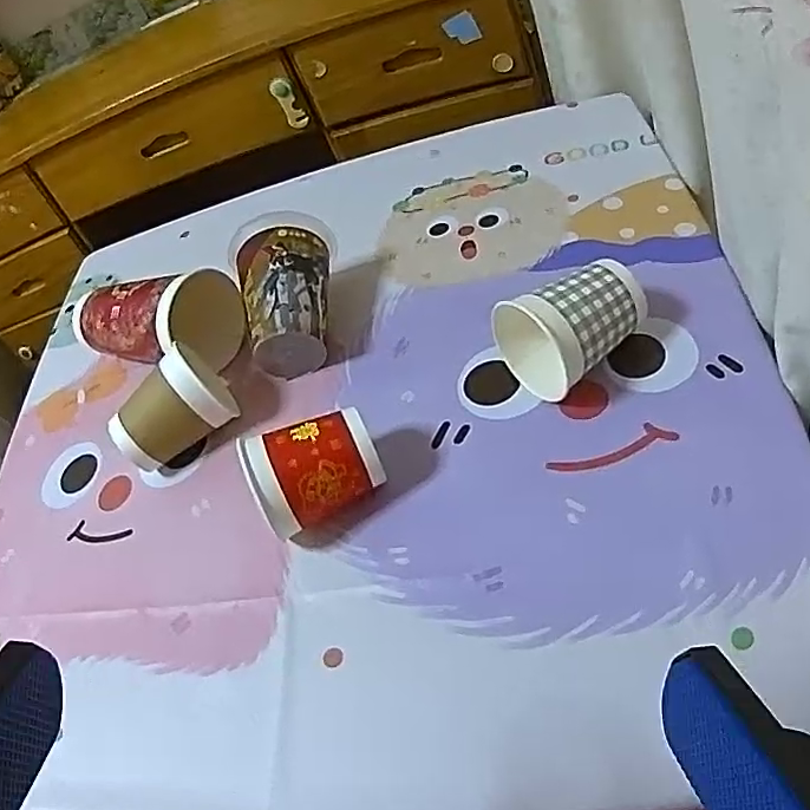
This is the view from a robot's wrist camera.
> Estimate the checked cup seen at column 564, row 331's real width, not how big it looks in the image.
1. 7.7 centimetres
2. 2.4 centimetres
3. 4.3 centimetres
1
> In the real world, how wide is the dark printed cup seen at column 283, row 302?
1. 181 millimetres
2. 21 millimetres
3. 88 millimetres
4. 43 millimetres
3
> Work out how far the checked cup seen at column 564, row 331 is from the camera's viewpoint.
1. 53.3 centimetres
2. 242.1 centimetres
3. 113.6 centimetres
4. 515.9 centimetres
1
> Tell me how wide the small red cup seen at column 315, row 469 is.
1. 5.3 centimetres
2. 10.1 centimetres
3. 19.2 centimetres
2
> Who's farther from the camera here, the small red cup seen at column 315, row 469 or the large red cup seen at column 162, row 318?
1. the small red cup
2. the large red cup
2
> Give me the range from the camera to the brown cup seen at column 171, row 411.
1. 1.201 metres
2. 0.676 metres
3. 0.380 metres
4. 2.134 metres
2
